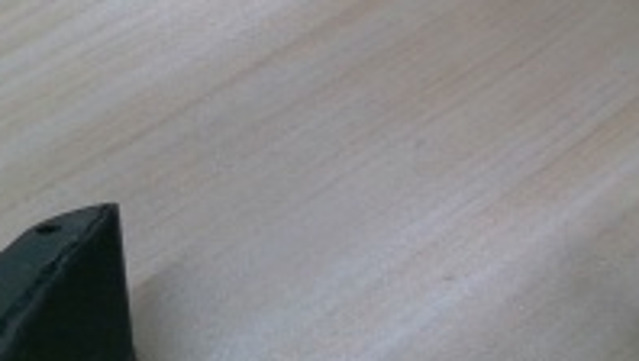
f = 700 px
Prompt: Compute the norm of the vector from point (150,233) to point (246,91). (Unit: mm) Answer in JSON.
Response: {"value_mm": 33}

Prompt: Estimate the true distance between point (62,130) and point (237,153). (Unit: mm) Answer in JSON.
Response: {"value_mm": 33}

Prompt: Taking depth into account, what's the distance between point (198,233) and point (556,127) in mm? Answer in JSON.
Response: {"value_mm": 67}

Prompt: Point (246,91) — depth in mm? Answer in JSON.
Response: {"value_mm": 133}

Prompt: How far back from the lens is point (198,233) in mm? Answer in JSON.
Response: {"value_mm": 119}

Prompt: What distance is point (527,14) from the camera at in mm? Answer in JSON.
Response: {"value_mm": 143}

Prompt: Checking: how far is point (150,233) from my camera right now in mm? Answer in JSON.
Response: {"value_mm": 119}

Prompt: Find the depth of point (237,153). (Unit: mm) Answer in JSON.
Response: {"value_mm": 127}

